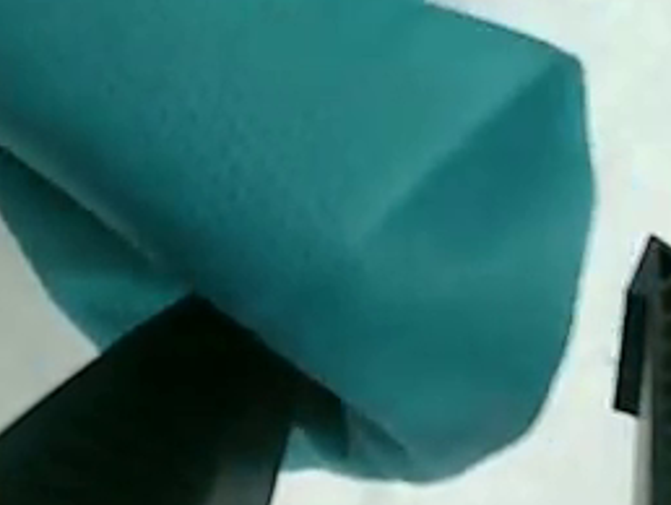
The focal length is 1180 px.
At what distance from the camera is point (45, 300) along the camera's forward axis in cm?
15.0

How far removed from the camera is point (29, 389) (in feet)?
0.501

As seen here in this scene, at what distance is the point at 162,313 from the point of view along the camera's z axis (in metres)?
0.121

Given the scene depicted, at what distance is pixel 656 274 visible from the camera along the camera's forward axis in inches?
4.75

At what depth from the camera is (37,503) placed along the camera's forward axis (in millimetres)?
94

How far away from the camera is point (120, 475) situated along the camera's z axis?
0.098 m
